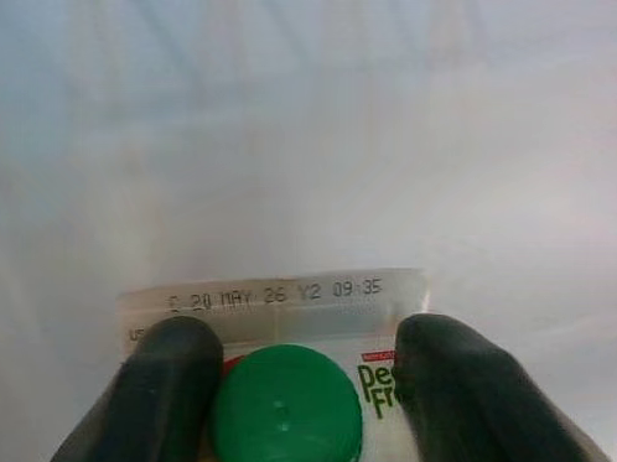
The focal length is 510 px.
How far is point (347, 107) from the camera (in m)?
0.179
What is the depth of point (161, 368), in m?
0.078
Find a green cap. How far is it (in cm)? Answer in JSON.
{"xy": [285, 425], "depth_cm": 8.4}
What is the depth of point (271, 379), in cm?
8.9
